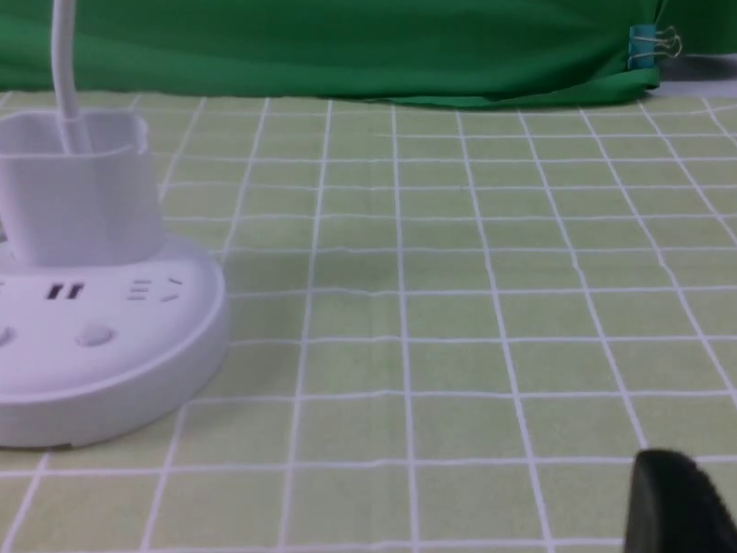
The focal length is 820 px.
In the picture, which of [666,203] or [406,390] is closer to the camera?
[406,390]

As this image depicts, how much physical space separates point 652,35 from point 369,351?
404mm

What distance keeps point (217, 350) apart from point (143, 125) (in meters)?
0.108

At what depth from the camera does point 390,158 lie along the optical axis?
0.572 metres

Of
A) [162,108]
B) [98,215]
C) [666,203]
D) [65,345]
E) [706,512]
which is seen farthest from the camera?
[162,108]

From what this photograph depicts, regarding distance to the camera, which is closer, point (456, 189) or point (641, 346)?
point (641, 346)

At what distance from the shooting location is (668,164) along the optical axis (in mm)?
563

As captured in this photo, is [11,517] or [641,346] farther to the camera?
[641,346]

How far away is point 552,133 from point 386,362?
295 mm

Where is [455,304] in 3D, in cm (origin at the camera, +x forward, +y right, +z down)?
(42.6, 4.5, 1.4)

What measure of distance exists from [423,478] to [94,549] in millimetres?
123

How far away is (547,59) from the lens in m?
0.657

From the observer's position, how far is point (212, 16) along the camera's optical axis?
64.7 centimetres

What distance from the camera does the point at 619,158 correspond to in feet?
1.877

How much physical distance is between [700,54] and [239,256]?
0.459 m

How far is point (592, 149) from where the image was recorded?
584mm

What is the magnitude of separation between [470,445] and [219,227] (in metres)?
0.222

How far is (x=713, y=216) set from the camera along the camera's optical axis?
0.500 meters

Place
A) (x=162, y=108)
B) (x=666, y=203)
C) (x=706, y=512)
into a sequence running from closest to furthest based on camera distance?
1. (x=706, y=512)
2. (x=666, y=203)
3. (x=162, y=108)

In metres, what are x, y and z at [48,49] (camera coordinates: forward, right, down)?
(0.660, -0.242, -0.173)

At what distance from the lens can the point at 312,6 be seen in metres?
0.643

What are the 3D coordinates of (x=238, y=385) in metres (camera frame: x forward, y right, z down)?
(0.377, -0.058, 0.049)

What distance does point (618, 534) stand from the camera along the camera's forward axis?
0.303 meters
